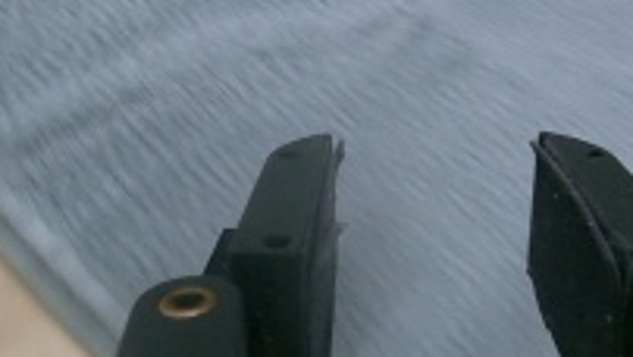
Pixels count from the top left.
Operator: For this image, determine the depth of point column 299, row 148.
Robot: ~10.1cm.
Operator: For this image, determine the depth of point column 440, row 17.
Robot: ~19.7cm.
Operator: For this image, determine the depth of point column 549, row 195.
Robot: ~9.2cm.
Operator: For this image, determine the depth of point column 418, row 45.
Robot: ~18.9cm.
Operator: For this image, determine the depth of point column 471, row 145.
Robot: ~17.3cm.
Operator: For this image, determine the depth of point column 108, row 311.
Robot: ~13.4cm.
